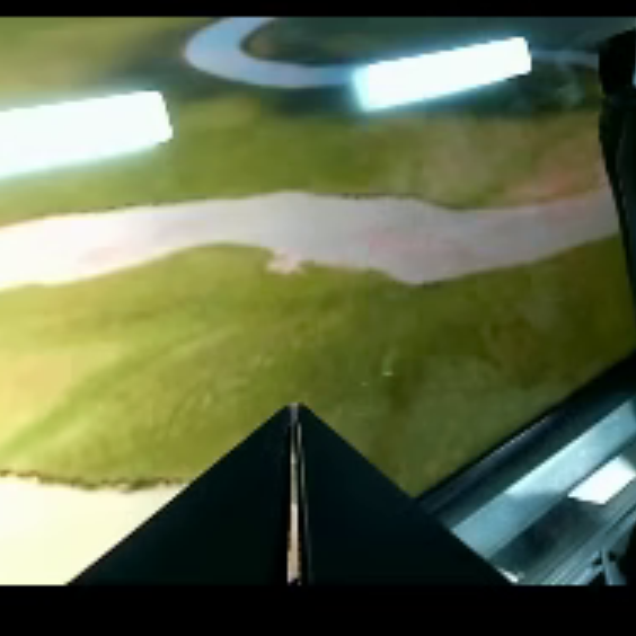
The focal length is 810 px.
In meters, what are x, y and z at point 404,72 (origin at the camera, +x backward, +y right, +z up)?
(-0.636, 0.067, 0.192)

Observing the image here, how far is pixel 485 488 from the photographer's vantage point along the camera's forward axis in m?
0.704

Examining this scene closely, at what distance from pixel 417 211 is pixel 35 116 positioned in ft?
1.053

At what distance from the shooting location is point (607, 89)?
80.1 cm

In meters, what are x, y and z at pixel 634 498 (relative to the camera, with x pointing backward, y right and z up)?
(-0.821, 0.315, -0.180)

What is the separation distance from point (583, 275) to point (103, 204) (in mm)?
508

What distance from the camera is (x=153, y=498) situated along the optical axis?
0.501 m

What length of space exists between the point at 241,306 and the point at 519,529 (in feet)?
1.122

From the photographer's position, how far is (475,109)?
70.0 centimetres

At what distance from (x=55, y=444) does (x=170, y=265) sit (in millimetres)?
130

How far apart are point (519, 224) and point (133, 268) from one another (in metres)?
0.393

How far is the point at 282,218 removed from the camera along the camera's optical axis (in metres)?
0.565

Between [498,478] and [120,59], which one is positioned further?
[498,478]

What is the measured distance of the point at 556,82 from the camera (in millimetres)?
781

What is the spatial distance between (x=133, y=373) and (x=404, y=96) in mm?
310

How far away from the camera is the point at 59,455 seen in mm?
464

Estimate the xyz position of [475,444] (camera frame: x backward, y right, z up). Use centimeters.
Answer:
(-70.3, 13.5, -10.9)

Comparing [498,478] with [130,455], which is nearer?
[130,455]

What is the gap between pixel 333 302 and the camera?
597 millimetres

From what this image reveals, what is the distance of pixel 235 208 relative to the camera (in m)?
0.540

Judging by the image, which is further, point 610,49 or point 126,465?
point 610,49
